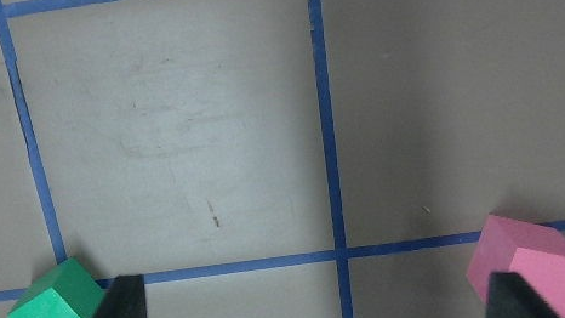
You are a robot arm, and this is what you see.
**Question:** To reach the green cube at (53, 311), how far do I go left or right, up or down, forward or back?
**Answer:** Left: 19.0 centimetres, down: 14.6 centimetres and forward: 25.5 centimetres

